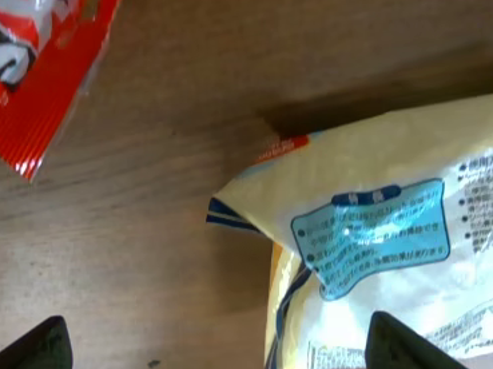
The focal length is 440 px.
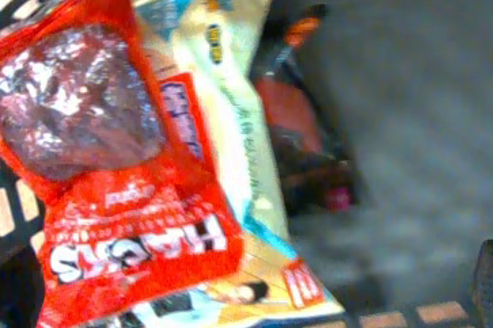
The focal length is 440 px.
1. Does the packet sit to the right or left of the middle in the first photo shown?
Right.
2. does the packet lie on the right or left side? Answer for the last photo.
Left.
